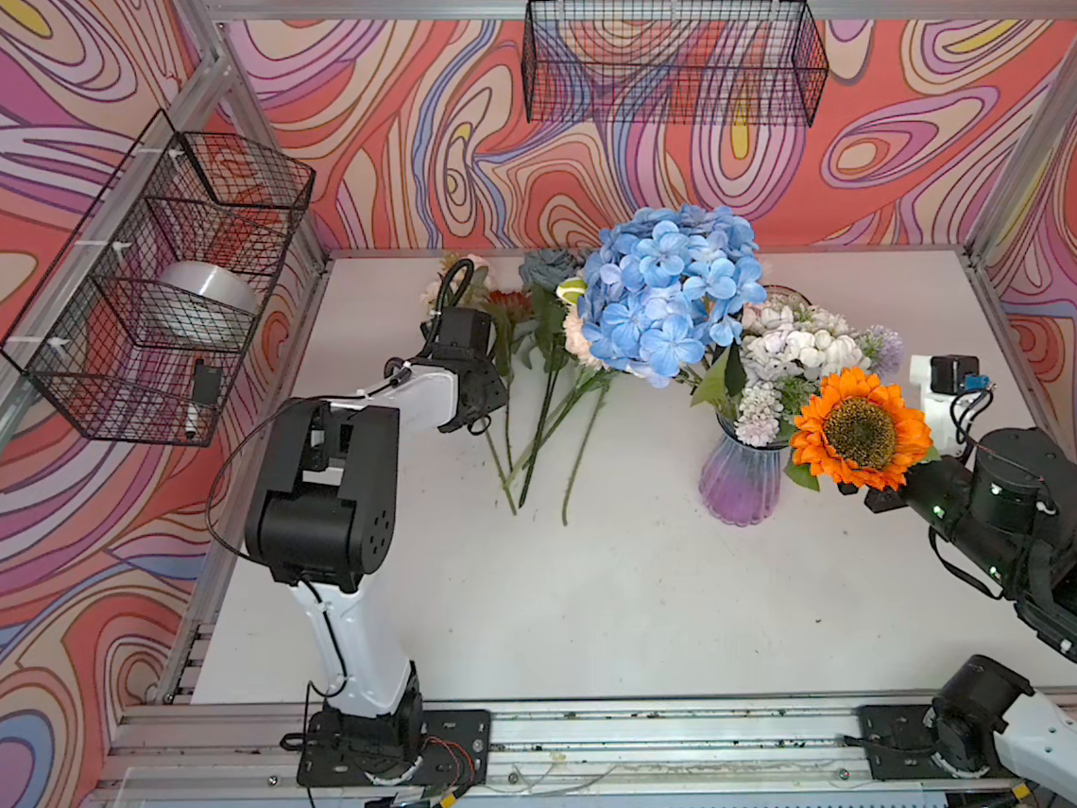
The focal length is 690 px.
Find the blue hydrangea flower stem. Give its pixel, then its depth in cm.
(659, 282), 55.7 cm
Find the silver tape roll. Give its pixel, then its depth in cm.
(195, 304), 71.2 cm
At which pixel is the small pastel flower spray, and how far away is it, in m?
(575, 290), 0.642 m
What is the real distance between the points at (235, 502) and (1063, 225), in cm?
128.6
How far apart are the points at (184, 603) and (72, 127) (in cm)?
58.4
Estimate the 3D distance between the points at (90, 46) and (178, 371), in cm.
36.0
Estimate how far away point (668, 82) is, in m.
1.048
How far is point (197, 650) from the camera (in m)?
0.829
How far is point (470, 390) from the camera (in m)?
0.772
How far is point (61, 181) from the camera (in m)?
0.704
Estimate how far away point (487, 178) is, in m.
1.168
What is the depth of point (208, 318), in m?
0.731
